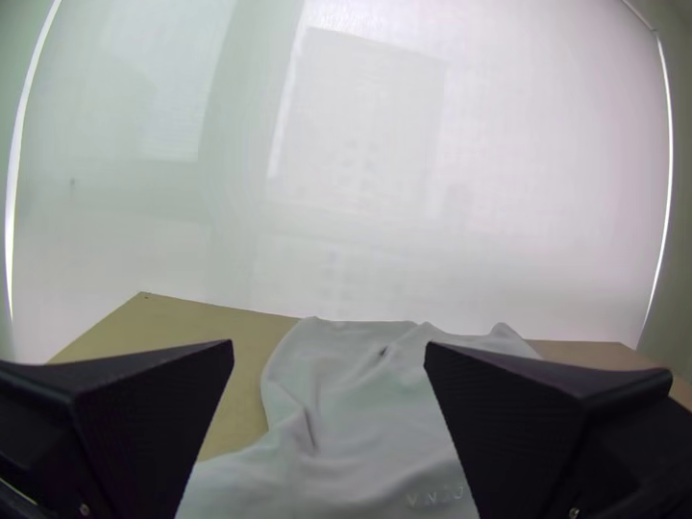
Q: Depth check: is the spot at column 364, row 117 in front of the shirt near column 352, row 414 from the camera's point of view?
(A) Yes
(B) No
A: B
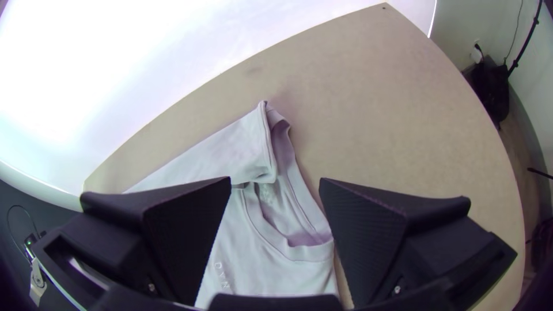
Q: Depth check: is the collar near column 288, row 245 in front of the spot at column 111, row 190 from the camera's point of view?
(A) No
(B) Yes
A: B
